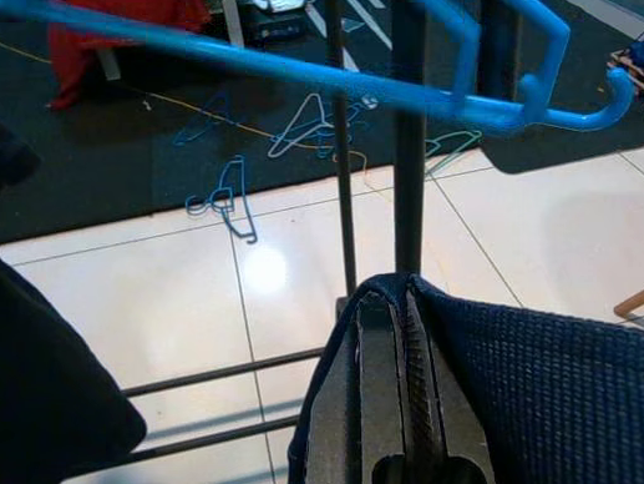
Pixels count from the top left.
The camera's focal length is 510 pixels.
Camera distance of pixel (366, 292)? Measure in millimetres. Looks like 98 mm.
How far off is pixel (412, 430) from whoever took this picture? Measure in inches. Depth: 2.8 in.
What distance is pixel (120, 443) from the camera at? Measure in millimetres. Pixel (120, 443) sits about 564 mm away.
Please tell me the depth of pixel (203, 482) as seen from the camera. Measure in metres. Its depth is about 0.789 m.
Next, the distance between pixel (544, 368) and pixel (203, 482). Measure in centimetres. It's about 83.4 cm.
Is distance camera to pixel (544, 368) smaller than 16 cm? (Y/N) Y
